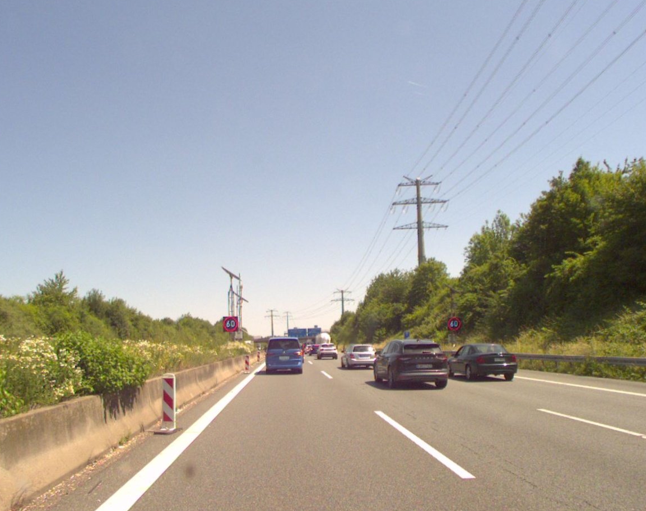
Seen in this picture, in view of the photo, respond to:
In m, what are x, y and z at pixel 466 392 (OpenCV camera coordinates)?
(4.03, 3.91, 15.55)

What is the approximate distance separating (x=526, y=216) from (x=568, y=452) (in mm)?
50829

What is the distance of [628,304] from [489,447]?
95.5 ft

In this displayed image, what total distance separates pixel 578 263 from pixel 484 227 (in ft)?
93.8

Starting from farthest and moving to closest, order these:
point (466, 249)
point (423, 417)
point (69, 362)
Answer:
point (466, 249)
point (423, 417)
point (69, 362)

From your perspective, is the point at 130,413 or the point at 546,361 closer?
the point at 130,413

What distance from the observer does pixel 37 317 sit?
194 ft

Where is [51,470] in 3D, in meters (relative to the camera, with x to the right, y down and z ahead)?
(-2.98, 2.31, 5.44)

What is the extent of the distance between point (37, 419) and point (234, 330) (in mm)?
34122

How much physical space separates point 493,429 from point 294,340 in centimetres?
1825

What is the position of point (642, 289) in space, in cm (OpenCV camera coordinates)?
(1838, 219, 3366)

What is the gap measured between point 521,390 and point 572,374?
8077mm

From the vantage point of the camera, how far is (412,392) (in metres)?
15.8

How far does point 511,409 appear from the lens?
1174cm

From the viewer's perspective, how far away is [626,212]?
33.1 meters

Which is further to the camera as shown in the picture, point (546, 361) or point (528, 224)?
point (528, 224)

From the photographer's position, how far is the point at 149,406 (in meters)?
9.59

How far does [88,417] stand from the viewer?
275 inches

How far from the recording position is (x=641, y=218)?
31721mm

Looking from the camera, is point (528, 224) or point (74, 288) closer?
point (528, 224)

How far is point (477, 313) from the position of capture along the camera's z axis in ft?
171

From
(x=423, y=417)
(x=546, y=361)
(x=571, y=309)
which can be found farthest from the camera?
(x=571, y=309)

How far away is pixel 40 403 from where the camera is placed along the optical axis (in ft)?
20.2
